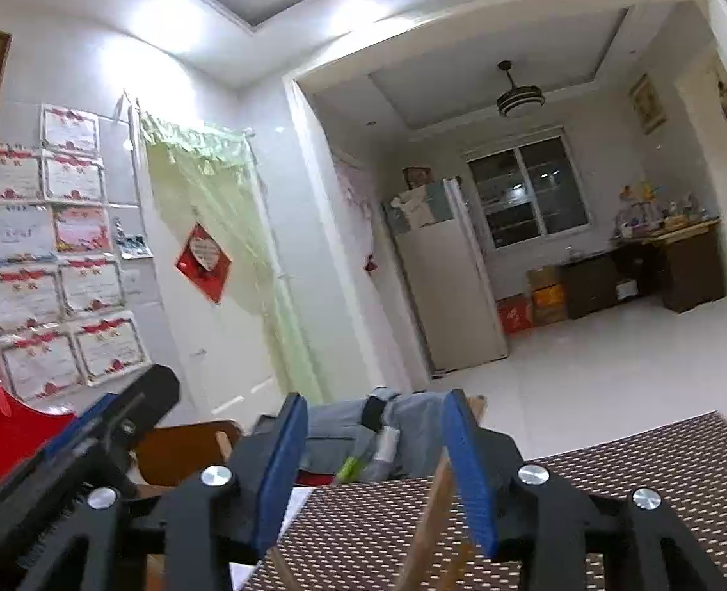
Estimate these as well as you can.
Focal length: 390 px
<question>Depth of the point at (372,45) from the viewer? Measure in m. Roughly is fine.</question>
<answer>2.04 meters</answer>
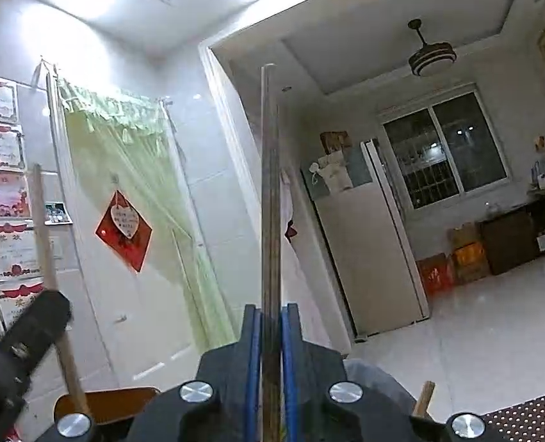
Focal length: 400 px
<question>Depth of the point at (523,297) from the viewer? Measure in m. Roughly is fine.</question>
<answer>2.74 meters</answer>
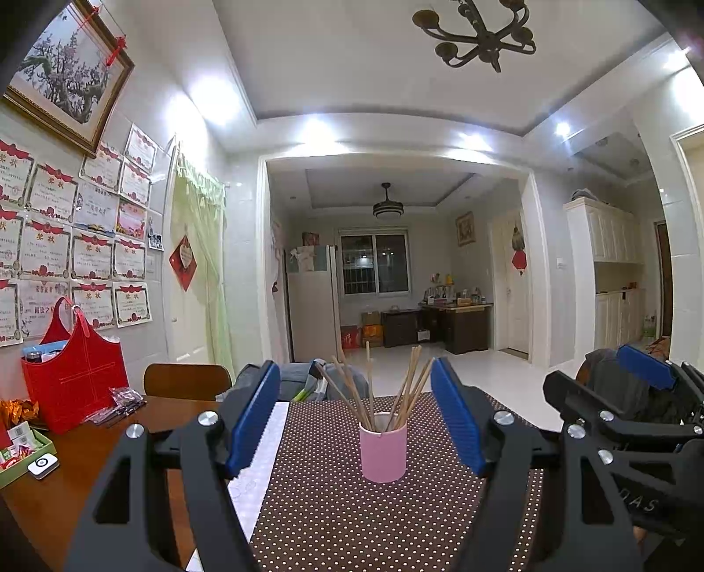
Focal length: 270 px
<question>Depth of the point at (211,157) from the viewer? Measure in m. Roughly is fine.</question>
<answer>1.86 meters</answer>
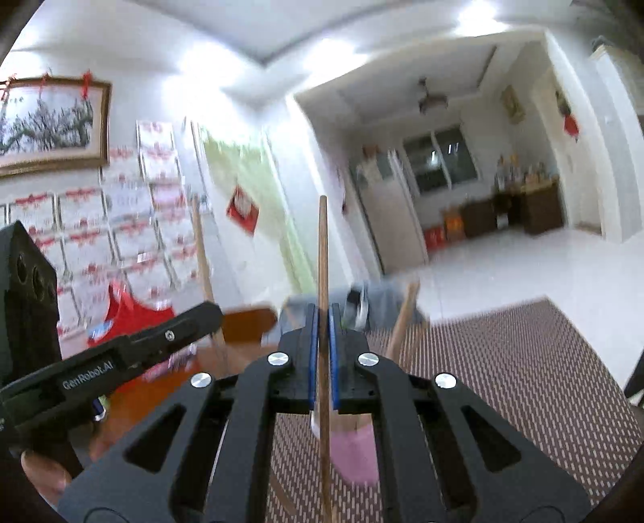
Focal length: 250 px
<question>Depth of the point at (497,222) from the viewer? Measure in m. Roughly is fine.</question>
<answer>3.55 meters</answer>
